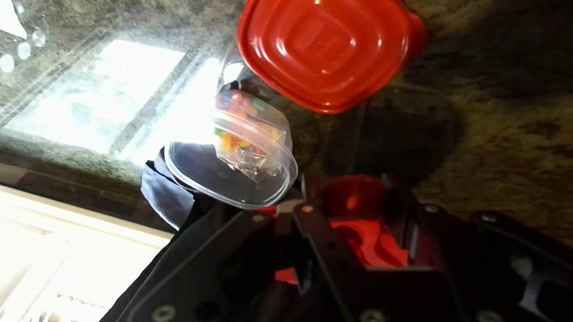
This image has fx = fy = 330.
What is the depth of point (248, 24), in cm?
33.7
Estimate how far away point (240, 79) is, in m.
0.410
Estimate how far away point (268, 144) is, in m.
0.357
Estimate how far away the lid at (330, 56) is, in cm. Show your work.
Real size ≈ 16.9 cm
Opposite edges: (242, 56), (406, 56)
Apparent size = 406 - 242 = 164 px
Depth = focal length × real size / apparent size = 330 × 16.9 / 164 = 34.0 cm
